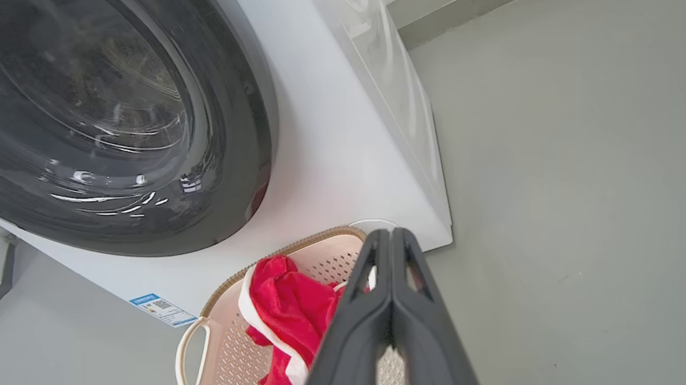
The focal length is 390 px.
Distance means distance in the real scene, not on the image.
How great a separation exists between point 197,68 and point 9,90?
32.7cm

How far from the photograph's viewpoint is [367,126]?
1.523 feet

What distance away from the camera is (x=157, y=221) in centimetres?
54.6

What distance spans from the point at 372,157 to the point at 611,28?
68.9 centimetres

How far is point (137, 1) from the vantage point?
0.354m

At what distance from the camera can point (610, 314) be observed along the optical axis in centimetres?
44.1

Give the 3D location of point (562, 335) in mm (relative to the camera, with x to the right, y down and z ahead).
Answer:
(269, 177, 454)

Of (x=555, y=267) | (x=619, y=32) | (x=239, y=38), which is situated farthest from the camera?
(x=619, y=32)

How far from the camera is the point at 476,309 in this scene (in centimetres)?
53.9

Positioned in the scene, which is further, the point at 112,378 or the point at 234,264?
the point at 112,378

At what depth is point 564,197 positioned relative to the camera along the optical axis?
583 millimetres

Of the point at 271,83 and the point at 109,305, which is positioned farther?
the point at 109,305

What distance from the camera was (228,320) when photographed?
2.068 ft

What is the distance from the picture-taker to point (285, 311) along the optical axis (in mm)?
495

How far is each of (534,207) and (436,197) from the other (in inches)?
6.48

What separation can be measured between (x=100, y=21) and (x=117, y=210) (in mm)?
241

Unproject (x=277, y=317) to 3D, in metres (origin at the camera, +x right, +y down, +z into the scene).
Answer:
(-0.081, 0.155, 0.485)

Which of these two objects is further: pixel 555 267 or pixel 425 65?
pixel 425 65

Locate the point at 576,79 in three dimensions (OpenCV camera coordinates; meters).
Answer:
(0.461, -0.225, 0.750)

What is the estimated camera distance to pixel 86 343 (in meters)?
1.041

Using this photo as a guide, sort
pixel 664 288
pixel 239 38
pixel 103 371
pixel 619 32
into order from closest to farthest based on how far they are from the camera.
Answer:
1. pixel 239 38
2. pixel 664 288
3. pixel 619 32
4. pixel 103 371

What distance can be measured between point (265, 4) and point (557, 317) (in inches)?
19.25

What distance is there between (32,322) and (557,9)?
1826 mm
